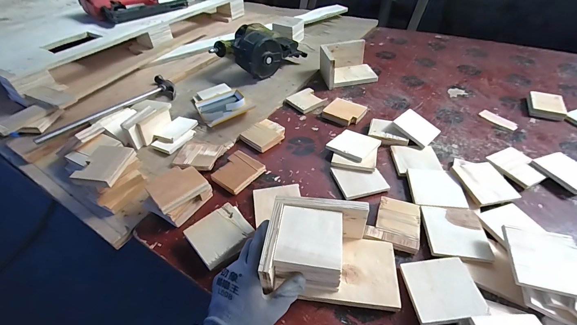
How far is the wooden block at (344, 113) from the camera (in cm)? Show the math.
Edge pixels: (325, 107), (362, 118)
True size ≈ 10.1 cm
Size in pixels = √((362 - 325)² + (118 - 107)²) = 39 px
Focal length ≈ 280 px
Distance = focal length · true size / size in pixels = 280 · 10.1 / 39 = 72.5 cm
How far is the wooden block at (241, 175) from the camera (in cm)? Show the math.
Edge pixels: (223, 188), (252, 158)
True size ≈ 9.0 cm
Size in pixels = √((252 - 223)² + (188 - 158)²) = 42 px
Distance = focal length · true size / size in pixels = 280 · 9.0 / 42 = 60.0 cm
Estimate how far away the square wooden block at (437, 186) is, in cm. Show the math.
Edge pixels: (407, 169), (468, 207)
True size ≈ 13.5 cm
Size in pixels = √((468 - 407)² + (207 - 169)²) = 72 px
Distance = focal length · true size / size in pixels = 280 · 13.5 / 72 = 52.5 cm
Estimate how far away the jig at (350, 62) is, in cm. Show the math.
Edge pixels: (322, 78), (372, 70)
True size ≈ 15.7 cm
Size in pixels = √((372 - 322)² + (78 - 70)²) = 51 px
Distance = focal length · true size / size in pixels = 280 · 15.7 / 51 = 86.2 cm
